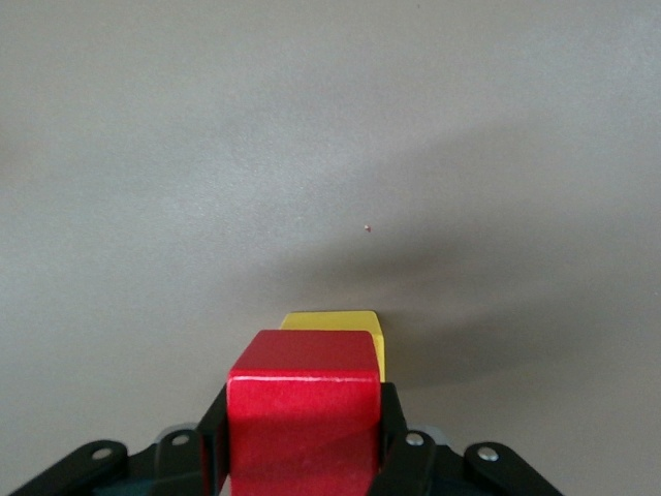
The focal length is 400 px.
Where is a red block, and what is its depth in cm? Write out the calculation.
Position in the image: (304, 388)
Edges: (228, 413), (379, 413)
Span in pixels = 379 - 228 = 151 px
Physical span ≈ 4.7 cm
Distance from the camera = focal length * physical span / span in pixels = 400 * 4.7 / 151 = 12.5 cm
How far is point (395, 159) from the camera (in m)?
0.212
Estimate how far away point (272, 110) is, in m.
0.210
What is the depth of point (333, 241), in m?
0.217
